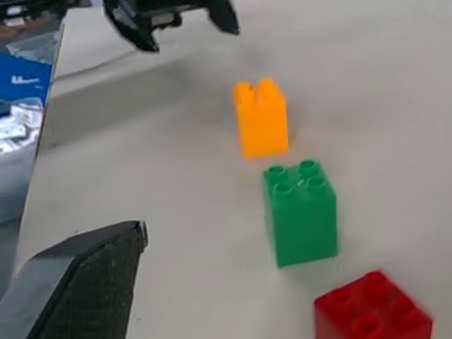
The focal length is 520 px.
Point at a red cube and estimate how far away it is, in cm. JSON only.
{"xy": [371, 329], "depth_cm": 17.3}
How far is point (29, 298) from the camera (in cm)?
6.7
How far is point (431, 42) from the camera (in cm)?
50.5
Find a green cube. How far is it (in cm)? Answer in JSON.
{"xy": [301, 206], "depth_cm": 23.5}
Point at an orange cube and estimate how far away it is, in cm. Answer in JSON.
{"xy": [260, 105], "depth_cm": 32.2}
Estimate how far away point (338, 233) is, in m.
0.272
